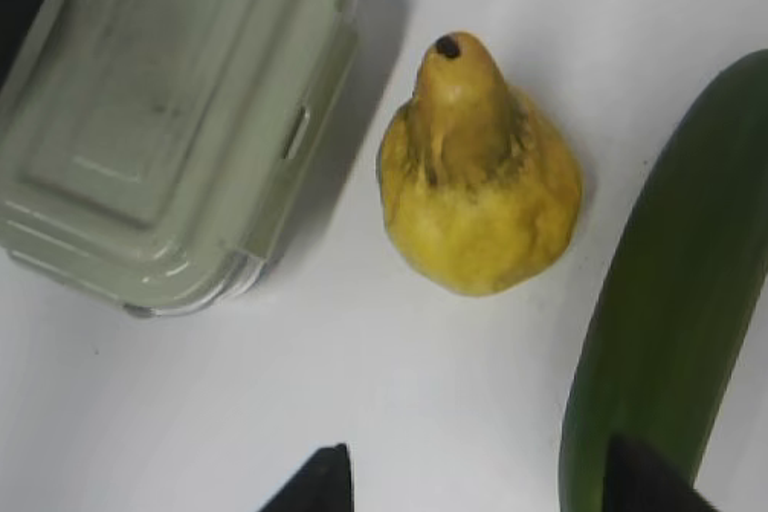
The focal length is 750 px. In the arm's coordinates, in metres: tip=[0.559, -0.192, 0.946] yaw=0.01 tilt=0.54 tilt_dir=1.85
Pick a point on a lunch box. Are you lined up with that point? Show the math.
Lunch box: at (161, 126)
Going straight down, the gripper lands at: (535, 434)
Error right in the image: about -0.120 m
Error up in the image: about 0.104 m
Image right, in the arm's axes = (cos(yaw), sin(yaw)) = (cos(0.01), sin(0.01)) = (1.000, 0.010)
Image up, in the arm's axes = (-sin(yaw), cos(yaw)) = (-0.010, 1.000)
Move = error right * image right + error up * image up = -0.120 * (1.000, 0.010) + 0.104 * (-0.010, 1.000) = (-0.121, 0.103) m
Target = tip + move = (0.559, -0.192) + (-0.121, 0.103) = (0.438, -0.089) m
Distance to move = sqrt((-0.121)^2 + 0.103^2) = 0.159 m
Lined up (within 0.02 m)? 0.159 >= 0.02, so no
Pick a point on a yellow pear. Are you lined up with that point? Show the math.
Yellow pear: at (480, 188)
Going straight down, the gripper lands at: (535, 434)
Error right in the image: about -0.012 m
Error up in the image: about 0.076 m
Image right, in the arm's axes = (cos(yaw), sin(yaw)) = (cos(0.01), sin(0.01)) = (1.000, 0.010)
Image up, in the arm's axes = (-sin(yaw), cos(yaw)) = (-0.010, 1.000)
Move = error right * image right + error up * image up = -0.012 * (1.000, 0.010) + 0.076 * (-0.010, 1.000) = (-0.013, 0.076) m
Target = tip + move = (0.559, -0.192) + (-0.013, 0.076) = (0.546, -0.116) m
Distance to move = sqrt((-0.013)^2 + 0.076^2) = 0.077 m
Lined up (within 0.02 m)? 0.077 >= 0.02, so no
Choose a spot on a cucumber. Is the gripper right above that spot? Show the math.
Cucumber: at (693, 280)
Going straight down, the gripper lands at: (535, 434)
Error right in the image: about 0.052 m
Error up in the image: about 0.049 m
Image right, in the arm's axes = (cos(yaw), sin(yaw)) = (cos(0.01), sin(0.01)) = (1.000, 0.010)
Image up, in the arm's axes = (-sin(yaw), cos(yaw)) = (-0.010, 1.000)
Move = error right * image right + error up * image up = 0.052 * (1.000, 0.010) + 0.049 * (-0.010, 1.000) = (0.052, 0.050) m
Target = tip + move = (0.559, -0.192) + (0.052, 0.050) = (0.611, -0.142) m
Distance to move = sqrt(0.052^2 + 0.050^2) = 0.072 m
Lined up (within 0.02 m)? 0.072 >= 0.02, so no
